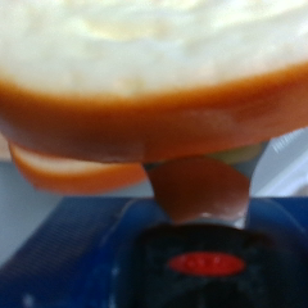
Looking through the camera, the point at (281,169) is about 18.0 centimetres away.
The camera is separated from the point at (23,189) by 18.4 centimetres.
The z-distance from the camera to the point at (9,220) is 17.9 centimetres.
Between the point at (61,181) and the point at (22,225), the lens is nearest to the point at (61,181).
